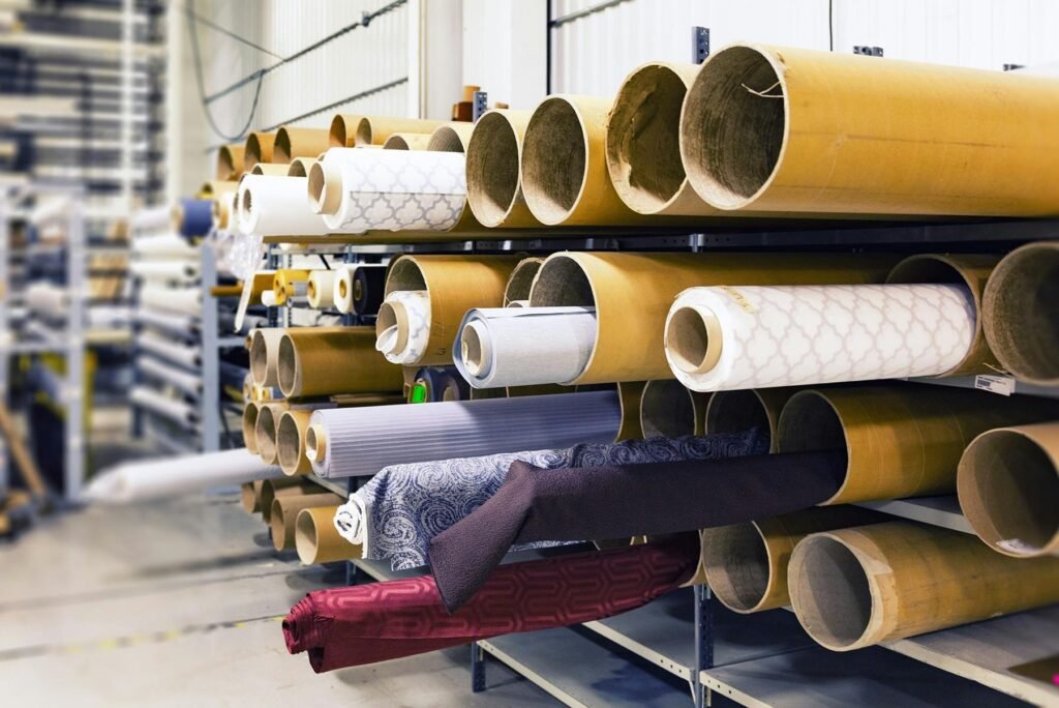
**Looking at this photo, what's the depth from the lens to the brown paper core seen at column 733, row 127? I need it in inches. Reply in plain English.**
Measured from the camera, the brown paper core seen at column 733, row 127 is 83.6 in away.

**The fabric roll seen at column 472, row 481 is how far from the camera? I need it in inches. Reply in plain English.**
From where the picture was taken, the fabric roll seen at column 472, row 481 is about 98.5 in away.

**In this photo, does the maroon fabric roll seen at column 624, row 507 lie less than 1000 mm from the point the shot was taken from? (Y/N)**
N.

